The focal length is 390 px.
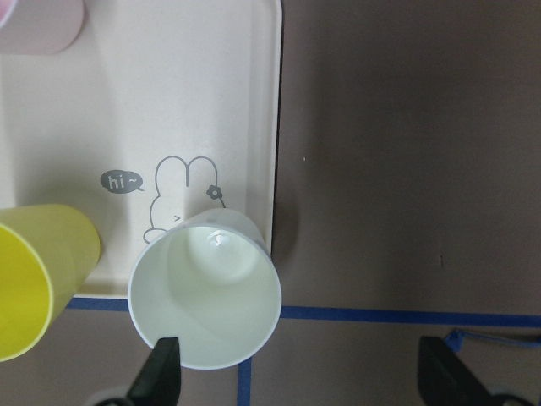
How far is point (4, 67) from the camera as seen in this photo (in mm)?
250

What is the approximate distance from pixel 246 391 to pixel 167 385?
19.4 centimetres

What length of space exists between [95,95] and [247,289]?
0.16 m

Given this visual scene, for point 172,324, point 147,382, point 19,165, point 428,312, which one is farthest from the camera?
point 428,312

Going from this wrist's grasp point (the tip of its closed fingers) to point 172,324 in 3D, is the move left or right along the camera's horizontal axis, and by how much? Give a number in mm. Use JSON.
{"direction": "left", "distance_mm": 69}

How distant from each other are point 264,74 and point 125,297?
0.600 ft

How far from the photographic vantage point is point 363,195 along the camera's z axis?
10.75 inches

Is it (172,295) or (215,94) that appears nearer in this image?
(172,295)

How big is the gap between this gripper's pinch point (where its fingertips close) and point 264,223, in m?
0.12

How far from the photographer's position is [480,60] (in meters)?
0.26

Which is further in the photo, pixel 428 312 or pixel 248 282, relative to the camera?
pixel 428 312

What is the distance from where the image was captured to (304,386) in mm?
304

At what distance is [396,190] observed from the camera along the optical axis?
273 mm

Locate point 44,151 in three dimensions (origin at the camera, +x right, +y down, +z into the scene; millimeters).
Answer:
(-153, -35, 262)

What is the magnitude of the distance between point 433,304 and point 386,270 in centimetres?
4.5

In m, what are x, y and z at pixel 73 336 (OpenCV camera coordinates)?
(-0.148, 0.098, 0.292)

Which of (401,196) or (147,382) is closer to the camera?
(147,382)

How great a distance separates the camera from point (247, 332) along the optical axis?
217 mm

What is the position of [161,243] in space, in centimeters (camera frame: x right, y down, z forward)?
(-5.9, 2.0, 20.6)

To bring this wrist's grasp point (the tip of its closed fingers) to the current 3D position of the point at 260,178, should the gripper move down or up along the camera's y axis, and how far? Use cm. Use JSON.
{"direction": "up", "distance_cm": 7.5}

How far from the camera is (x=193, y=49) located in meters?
0.25

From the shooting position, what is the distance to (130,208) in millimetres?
272

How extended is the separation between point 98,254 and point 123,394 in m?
0.12

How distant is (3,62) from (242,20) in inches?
6.11

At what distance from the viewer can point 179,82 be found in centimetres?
25.5

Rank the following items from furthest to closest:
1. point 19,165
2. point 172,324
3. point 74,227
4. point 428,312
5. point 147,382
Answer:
point 428,312 → point 19,165 → point 74,227 → point 172,324 → point 147,382

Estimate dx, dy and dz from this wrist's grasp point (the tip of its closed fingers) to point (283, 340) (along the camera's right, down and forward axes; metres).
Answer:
(-0.004, 0.045, 0.135)
